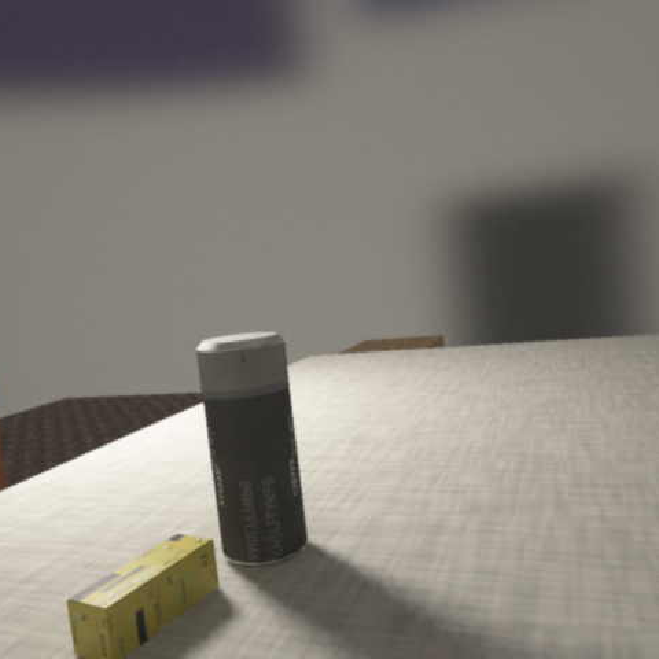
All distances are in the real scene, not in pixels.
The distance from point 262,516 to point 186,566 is 5.3 cm.
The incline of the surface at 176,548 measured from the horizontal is 0 deg.
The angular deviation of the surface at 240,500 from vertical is 0 deg.
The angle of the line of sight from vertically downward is 85 deg.
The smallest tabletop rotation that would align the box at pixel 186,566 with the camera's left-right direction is 62 deg.
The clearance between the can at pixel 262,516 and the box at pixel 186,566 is 2.0 cm.
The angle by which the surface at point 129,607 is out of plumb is 0 deg.
